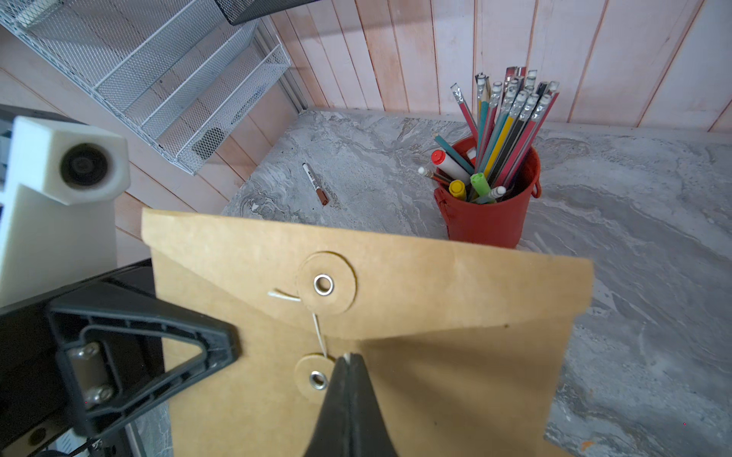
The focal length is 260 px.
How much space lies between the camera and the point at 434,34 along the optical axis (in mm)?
431

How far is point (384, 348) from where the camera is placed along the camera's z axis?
97 millimetres

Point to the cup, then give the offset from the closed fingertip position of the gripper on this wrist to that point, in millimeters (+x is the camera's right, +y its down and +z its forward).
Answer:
(487, 221), offset (144, -54, 174)

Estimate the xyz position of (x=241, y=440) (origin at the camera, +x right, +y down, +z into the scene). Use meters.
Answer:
(-0.052, 0.096, 0.122)

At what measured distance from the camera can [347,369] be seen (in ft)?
0.276

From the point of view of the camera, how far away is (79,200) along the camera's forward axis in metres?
0.115

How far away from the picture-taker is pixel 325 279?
3.88 inches

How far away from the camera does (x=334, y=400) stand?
72mm

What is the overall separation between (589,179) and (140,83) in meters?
0.720

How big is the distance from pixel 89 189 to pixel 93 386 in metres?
0.084

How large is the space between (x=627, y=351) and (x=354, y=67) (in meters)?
0.607

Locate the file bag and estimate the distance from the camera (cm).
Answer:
[435,284], 8.9 cm

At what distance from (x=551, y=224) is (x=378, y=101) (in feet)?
1.426

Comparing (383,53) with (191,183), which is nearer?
(383,53)

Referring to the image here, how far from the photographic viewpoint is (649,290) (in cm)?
25.9

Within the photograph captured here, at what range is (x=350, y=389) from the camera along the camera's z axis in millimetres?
75

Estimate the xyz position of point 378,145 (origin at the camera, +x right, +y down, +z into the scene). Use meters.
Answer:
(0.057, -0.155, 0.533)

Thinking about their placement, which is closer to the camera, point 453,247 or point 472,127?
point 453,247

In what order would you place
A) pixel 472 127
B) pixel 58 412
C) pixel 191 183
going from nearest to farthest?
pixel 58 412, pixel 472 127, pixel 191 183
